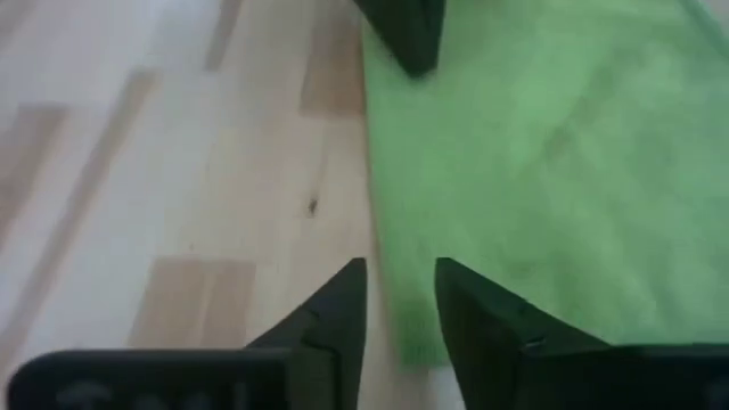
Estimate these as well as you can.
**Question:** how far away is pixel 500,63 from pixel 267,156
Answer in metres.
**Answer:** ~0.131 m

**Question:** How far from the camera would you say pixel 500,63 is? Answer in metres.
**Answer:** ~0.194 m

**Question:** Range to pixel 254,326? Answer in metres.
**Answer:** ~0.126 m

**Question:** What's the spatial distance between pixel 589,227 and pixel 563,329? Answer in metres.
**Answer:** ~0.101 m

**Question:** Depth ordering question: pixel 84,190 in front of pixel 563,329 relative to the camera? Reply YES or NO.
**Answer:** NO

